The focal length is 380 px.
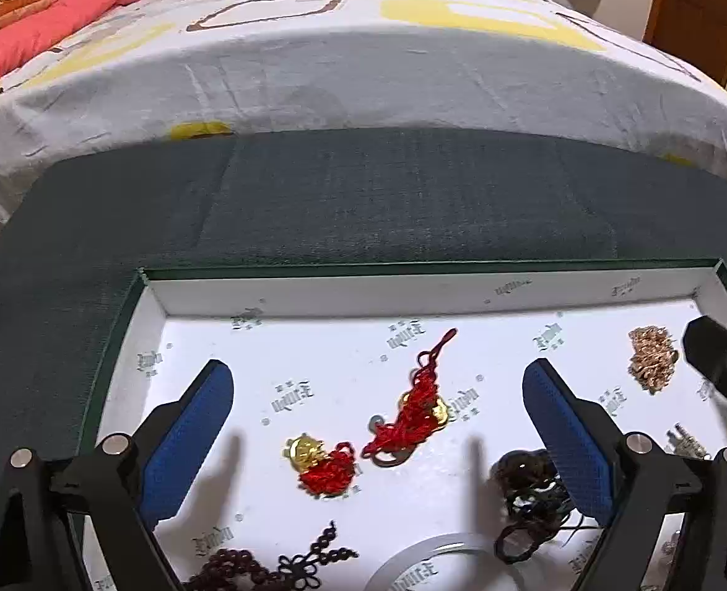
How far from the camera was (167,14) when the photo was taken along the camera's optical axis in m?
0.505

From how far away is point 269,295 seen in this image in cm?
17.0

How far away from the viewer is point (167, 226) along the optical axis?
24.7 cm

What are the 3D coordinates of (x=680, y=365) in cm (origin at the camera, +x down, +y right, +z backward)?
(4.4, 17.3, -15.5)

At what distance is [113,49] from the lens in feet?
1.216

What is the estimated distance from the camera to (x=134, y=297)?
154 millimetres

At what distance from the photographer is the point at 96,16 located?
2.448ft

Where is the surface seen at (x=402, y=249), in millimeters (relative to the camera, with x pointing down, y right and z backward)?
(-28, 24, -231)

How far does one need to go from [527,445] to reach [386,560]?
0.074m

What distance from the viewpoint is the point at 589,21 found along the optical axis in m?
0.493

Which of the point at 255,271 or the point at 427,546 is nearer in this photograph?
the point at 427,546

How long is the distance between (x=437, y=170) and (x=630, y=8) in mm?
1988

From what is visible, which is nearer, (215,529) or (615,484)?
(615,484)

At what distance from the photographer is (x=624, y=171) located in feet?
0.955

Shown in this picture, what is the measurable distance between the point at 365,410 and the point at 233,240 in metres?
0.148

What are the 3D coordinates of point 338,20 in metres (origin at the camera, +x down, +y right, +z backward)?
(-0.278, -0.029, -0.315)

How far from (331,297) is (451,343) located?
0.058 metres

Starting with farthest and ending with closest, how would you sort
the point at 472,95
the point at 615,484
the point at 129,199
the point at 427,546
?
the point at 472,95
the point at 129,199
the point at 427,546
the point at 615,484

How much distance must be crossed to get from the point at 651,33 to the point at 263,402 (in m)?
2.285

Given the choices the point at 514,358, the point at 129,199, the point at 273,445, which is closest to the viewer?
the point at 273,445

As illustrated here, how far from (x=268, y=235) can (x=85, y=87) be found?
1.144 ft

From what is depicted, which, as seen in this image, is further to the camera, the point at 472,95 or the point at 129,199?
the point at 472,95

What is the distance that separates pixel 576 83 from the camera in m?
0.295
